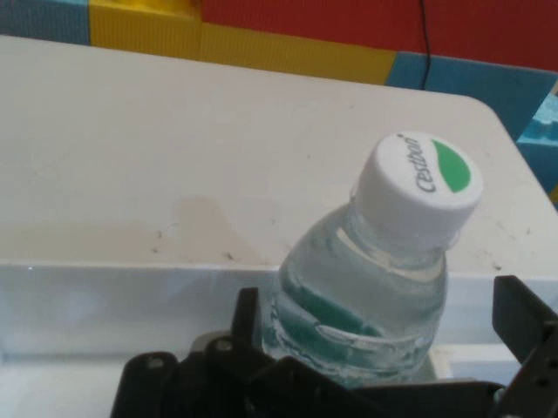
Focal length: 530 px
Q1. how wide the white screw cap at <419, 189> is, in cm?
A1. around 3.0 cm

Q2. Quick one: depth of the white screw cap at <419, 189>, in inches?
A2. around 5.3 in

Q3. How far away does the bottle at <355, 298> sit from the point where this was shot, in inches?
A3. around 6.4 in

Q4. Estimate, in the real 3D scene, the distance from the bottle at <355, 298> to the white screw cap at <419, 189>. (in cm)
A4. around 4.4 cm

